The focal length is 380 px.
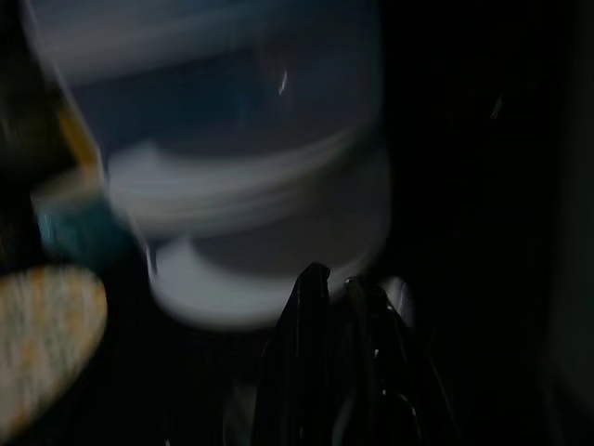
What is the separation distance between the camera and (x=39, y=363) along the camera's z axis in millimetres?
272

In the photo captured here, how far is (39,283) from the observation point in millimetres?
343

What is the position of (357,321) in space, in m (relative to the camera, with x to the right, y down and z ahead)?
(0.011, 0.020, 0.077)

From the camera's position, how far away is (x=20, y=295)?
33.4 centimetres

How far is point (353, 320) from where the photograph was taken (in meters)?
0.08

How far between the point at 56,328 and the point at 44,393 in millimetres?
61

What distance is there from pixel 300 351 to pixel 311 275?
23 mm

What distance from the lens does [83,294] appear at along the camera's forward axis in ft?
1.07

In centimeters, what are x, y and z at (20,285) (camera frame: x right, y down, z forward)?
(-25.9, 5.9, 34.5)

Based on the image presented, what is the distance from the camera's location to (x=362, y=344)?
7.3cm

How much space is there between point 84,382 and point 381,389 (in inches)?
10.23

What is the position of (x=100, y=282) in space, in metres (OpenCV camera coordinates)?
(-0.180, 0.055, 0.337)

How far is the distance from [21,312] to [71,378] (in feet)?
0.34

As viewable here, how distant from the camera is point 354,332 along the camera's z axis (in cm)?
7.6

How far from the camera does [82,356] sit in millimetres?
272

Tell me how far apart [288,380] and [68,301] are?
12.61 inches

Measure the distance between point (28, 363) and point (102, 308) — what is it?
0.06 m

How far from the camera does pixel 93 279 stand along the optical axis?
1.124ft
